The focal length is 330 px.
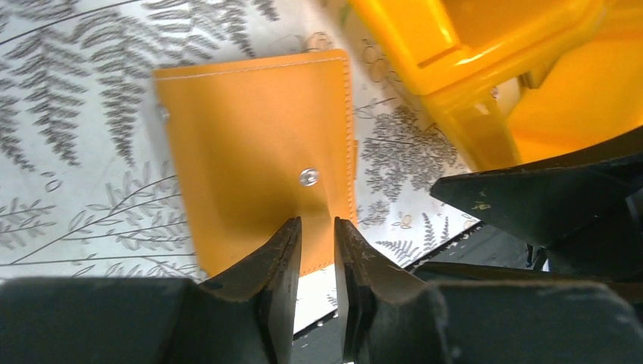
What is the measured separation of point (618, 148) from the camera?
5.91 inches

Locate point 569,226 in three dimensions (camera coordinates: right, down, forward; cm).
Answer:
(13.4, 2.2, 17.6)

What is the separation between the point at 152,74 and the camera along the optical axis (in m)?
0.12

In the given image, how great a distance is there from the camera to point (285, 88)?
127 millimetres

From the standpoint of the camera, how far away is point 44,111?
0.363 ft

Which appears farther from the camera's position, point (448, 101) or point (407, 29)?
point (448, 101)

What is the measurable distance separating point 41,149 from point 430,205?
0.21 meters

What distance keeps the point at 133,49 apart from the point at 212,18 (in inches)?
1.27

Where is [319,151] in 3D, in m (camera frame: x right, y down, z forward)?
(-0.002, -0.015, 0.144)

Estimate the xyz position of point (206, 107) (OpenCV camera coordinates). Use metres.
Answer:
(-0.043, -0.029, 0.120)

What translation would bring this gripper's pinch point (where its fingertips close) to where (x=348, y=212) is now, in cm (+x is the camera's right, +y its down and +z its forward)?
(1.5, -0.5, 1.6)

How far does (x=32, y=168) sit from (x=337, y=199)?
0.12 metres

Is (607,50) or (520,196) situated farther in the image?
(607,50)

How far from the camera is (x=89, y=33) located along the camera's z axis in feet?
0.36

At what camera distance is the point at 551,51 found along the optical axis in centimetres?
13.1

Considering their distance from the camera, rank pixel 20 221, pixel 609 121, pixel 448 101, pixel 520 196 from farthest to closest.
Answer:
pixel 609 121 > pixel 520 196 > pixel 448 101 > pixel 20 221

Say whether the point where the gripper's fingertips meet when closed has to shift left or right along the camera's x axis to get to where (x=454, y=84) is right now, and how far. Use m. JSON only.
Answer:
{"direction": "right", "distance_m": 0.062}

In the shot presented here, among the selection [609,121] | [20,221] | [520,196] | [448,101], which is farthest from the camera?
[609,121]

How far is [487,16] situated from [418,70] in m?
0.04

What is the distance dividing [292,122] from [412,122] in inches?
3.84

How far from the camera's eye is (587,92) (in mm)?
218

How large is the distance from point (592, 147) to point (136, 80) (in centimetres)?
20.8

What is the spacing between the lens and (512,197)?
17.8 centimetres

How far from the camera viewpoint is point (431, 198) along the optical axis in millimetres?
233

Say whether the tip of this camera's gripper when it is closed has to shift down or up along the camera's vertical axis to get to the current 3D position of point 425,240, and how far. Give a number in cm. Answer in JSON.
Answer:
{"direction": "down", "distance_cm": 2.3}

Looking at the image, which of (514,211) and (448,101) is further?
(514,211)

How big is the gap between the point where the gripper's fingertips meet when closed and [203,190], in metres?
0.05
